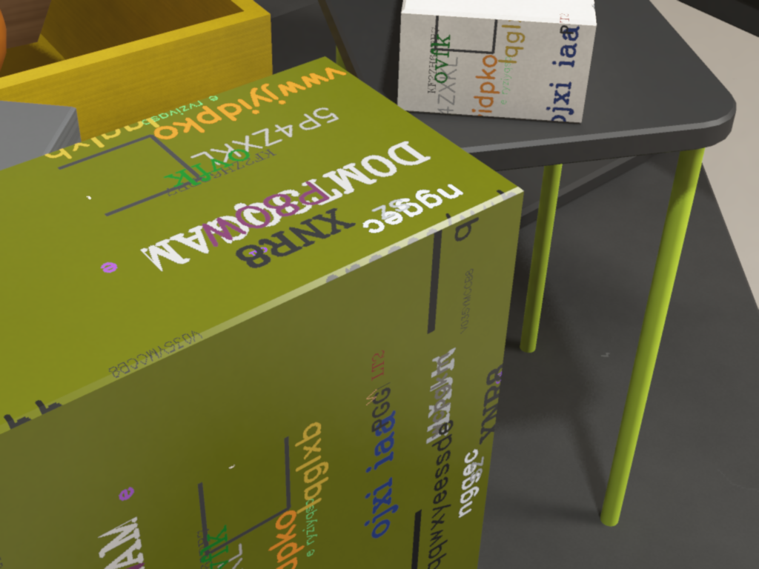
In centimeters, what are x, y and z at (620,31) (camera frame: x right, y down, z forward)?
(6.8, -7.1, 34.1)

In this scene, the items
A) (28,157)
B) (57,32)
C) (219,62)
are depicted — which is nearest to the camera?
(28,157)

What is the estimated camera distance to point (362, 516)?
0.782 feet

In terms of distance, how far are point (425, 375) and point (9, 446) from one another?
83 millimetres

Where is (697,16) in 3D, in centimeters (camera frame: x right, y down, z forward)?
(54.6, -45.9, 207.4)

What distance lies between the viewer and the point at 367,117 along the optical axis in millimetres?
231

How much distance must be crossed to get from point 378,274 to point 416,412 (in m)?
0.040

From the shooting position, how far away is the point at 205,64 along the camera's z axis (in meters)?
0.440

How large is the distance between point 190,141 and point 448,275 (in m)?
0.054

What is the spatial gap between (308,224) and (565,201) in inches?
14.55

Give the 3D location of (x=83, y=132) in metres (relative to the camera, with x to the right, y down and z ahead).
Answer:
(-0.104, -0.053, 0.426)

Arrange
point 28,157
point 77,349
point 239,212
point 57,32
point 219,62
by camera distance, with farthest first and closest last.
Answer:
point 57,32 → point 219,62 → point 28,157 → point 239,212 → point 77,349

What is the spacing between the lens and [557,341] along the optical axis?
489 millimetres

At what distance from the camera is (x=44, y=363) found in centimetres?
17.6

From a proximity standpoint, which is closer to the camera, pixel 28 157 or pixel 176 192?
pixel 176 192

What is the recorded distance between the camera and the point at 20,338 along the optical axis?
0.592 feet

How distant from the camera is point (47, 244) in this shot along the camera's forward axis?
19.8 cm

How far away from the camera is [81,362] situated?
0.580ft

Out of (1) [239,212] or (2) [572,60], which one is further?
(2) [572,60]

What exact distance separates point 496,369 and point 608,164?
1.147 ft

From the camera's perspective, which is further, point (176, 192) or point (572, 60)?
point (572, 60)

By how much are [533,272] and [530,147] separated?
0.167 meters

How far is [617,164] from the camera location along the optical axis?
575 millimetres
